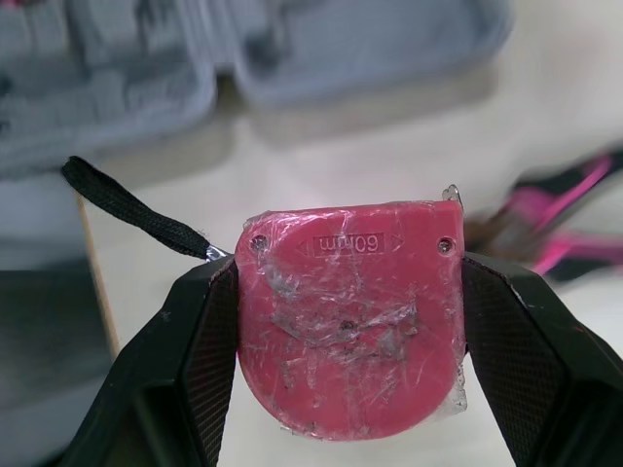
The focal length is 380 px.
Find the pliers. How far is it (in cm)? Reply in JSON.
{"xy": [522, 233], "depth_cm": 15.9}
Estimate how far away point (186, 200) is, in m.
0.162
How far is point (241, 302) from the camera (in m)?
0.094
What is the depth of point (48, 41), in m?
0.152
